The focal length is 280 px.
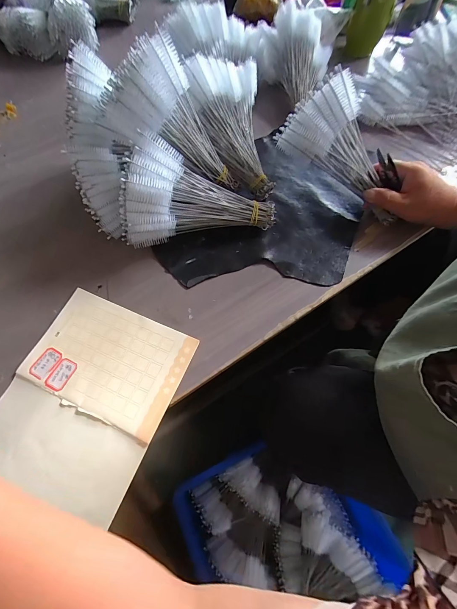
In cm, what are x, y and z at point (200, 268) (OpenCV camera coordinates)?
(-4.1, -4.9, 39.2)

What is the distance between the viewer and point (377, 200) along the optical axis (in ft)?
1.300

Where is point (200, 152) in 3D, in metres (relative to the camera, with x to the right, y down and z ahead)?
(-0.040, -0.207, 0.384)

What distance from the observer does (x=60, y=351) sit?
33.3 cm

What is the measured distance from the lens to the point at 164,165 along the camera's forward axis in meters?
0.328

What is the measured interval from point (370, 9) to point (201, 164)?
0.540 m

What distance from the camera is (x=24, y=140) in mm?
488

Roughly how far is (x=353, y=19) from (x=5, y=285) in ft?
2.681

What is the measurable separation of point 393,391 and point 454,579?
0.124 m

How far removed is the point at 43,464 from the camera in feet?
0.912

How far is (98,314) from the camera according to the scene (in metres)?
0.357

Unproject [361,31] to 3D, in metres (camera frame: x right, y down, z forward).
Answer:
(0.281, -0.582, 0.625)

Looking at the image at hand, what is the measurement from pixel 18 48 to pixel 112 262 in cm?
62.1

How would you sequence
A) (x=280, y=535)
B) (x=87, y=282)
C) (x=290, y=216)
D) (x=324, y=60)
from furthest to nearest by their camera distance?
1. (x=280, y=535)
2. (x=324, y=60)
3. (x=290, y=216)
4. (x=87, y=282)

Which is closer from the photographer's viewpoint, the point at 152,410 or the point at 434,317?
the point at 434,317

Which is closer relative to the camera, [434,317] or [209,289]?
[434,317]

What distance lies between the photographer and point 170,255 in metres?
0.399

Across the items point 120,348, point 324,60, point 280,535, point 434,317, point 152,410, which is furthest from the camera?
point 280,535

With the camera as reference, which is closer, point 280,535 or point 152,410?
point 152,410

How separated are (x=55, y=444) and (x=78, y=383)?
6.6cm

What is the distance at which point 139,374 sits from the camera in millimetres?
326

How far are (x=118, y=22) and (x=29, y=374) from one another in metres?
0.845

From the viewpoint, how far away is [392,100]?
1.693 feet
